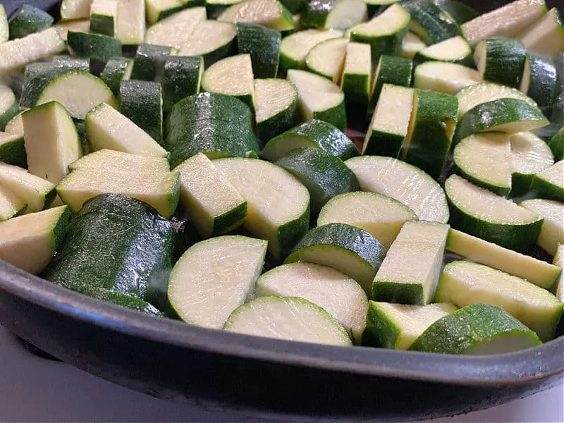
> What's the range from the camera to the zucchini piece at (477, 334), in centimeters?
30.5cm, roughly.
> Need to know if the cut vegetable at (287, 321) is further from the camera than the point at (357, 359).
Yes.
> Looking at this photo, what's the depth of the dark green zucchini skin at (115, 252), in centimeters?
It's 34.2cm away.
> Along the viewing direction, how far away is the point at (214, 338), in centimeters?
About 27.3cm from the camera.
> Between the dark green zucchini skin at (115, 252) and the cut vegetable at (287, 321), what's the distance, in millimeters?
Approximately 78mm.
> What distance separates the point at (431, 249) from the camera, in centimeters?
Maybe 34.7cm.
